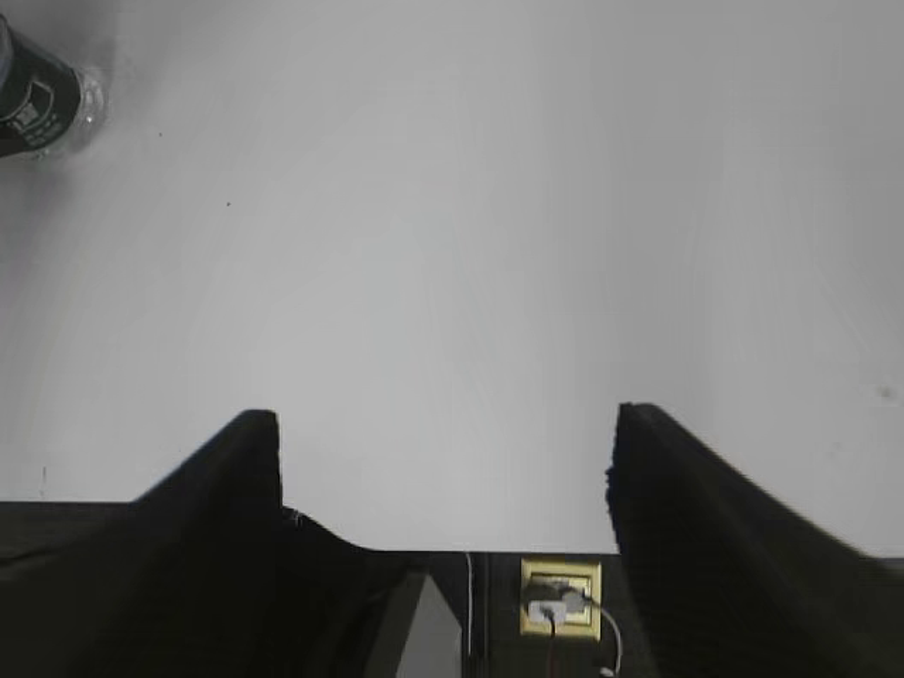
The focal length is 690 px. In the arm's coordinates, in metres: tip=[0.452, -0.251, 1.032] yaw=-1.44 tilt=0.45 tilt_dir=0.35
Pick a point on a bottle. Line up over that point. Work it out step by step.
Bottle: at (51, 102)
Spot straight below the gripper: (489, 364)
Gap right in the image ≈ -0.204 m
Gap up in the image ≈ 0.128 m
Image right, in the arm's axes = (cos(yaw), sin(yaw)) = (cos(-1.44), sin(-1.44)) = (0.130, -0.991)
Image up, in the arm's axes = (-sin(yaw), cos(yaw)) = (0.991, 0.130)
Move = gap right * image right + gap up * image up = -0.204 * (0.130, -0.991) + 0.128 * (0.991, 0.130) = (0.100, 0.219) m
Target = tip + move = (0.452, -0.251) + (0.100, 0.219) = (0.552, -0.032) m
Length of the move = sqrt(0.100^2 + 0.219^2) = 0.241 m
Lined up already (within 0.02 m)? 0.241 >= 0.02, so no
